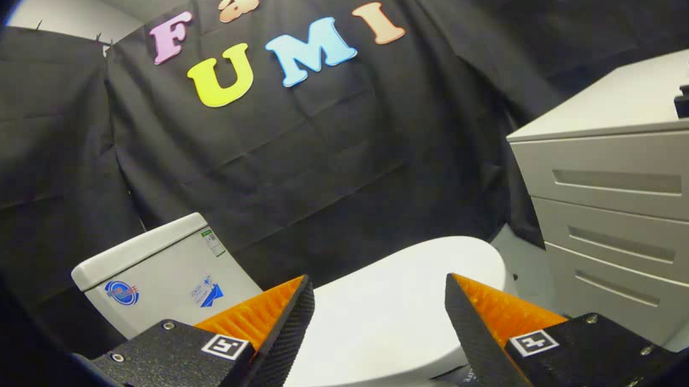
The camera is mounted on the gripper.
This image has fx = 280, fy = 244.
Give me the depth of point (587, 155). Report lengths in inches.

It's roughly 9.6 inches from the lens.

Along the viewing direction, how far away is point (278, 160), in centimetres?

I'd say 99.5 centimetres.

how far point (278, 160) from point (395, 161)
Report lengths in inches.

Best guess: 17.2 inches.

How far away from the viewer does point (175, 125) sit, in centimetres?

Close to 93.1 centimetres.

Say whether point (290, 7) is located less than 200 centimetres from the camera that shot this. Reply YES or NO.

YES

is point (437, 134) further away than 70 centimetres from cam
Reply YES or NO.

YES

